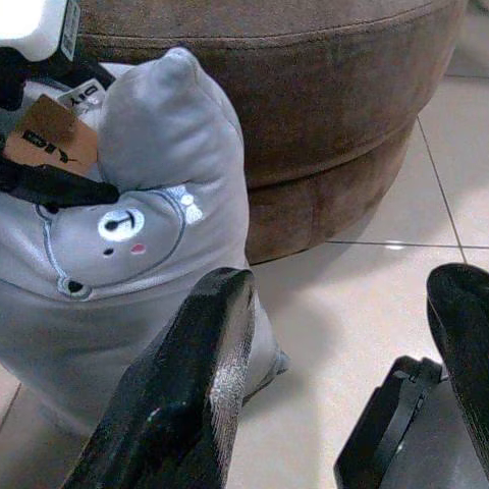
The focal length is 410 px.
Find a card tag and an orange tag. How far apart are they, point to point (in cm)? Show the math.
Card tag: at (88, 96), depth ≈ 22.4 cm
Orange tag: at (49, 137), depth ≈ 21.1 cm
Gap in the image plane ≈ 2.9 cm
Depth gap = 22.4 − 21.1 = 1.3 cm
Total distance = √(gap in the image plane² + depth gap²) = √(2.9² + 1.3²) = 3.2 cm
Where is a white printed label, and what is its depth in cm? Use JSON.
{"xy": [71, 19], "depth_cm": 18.1}
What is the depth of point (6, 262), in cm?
23.0
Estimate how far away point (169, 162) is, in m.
0.237
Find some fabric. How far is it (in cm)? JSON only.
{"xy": [86, 282], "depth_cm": 24.5}
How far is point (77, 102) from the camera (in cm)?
22.3
